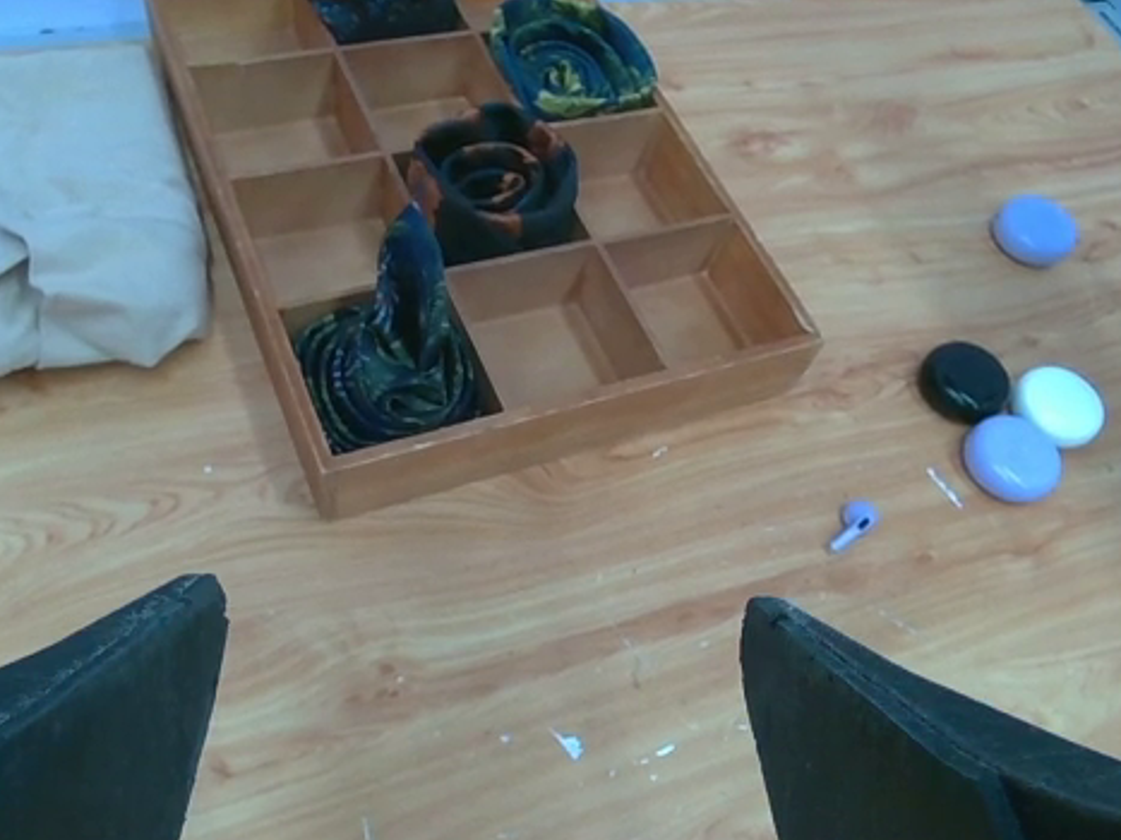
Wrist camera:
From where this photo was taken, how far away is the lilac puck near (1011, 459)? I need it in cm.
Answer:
It's 48.4 centimetres away.
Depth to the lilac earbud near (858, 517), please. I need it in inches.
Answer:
Roughly 18.4 inches.
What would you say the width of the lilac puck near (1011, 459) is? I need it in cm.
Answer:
I'd put it at 5.1 centimetres.
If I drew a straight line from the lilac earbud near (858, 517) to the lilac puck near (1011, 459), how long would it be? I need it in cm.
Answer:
They're about 9.4 centimetres apart.
